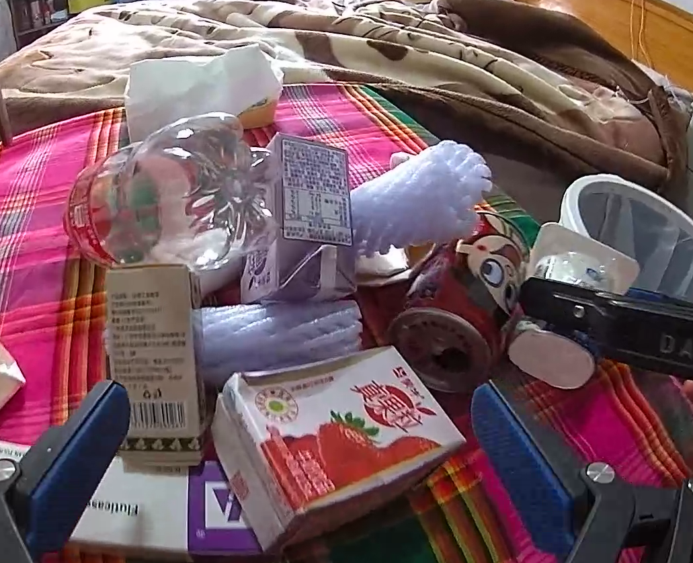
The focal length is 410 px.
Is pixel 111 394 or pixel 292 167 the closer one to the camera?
pixel 111 394

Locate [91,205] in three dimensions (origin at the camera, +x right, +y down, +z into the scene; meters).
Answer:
(-0.113, -0.033, 0.157)

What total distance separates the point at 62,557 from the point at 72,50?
94.8 cm

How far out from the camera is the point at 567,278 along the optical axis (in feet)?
0.602

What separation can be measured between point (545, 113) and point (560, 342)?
0.669m

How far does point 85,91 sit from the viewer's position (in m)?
0.497

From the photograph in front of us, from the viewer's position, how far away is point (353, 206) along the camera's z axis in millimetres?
188

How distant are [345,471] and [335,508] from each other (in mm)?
11

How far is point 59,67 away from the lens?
54.7 centimetres

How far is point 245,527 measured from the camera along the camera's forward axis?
118mm

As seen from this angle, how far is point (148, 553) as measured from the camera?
0.359 feet

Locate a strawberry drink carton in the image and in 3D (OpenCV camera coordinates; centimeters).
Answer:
[338, 435], at (-0.2, 4.8, 12.3)

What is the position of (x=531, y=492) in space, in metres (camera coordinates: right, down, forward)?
(0.042, 0.046, 0.077)

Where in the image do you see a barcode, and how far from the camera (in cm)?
(158, 415), 12.6 cm

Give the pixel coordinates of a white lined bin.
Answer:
(661, 244)

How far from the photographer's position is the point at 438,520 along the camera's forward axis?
0.470 feet

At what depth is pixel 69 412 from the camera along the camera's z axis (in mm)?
150

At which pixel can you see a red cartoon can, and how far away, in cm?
[459,318], 15.6 cm

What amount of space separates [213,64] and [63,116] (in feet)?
0.998

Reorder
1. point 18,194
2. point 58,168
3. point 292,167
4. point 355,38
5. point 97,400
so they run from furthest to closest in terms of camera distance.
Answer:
point 355,38, point 58,168, point 18,194, point 292,167, point 97,400

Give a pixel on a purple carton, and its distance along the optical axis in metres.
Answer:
(305, 231), 0.168 metres

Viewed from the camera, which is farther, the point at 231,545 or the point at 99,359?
the point at 99,359

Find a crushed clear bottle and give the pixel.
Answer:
(171, 197)
